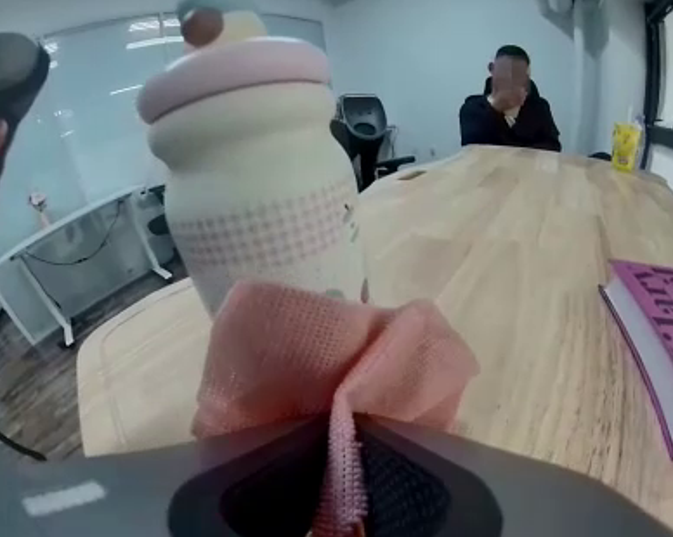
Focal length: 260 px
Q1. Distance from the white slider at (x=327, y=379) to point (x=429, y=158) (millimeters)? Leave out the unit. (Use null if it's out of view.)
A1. null

Q2. Roughly how far is point (x=516, y=385) from the cloth at (x=333, y=361) in the actual scene (millimeters)? Leave out the unit. (Use null if it's out of view.)
A2. 111

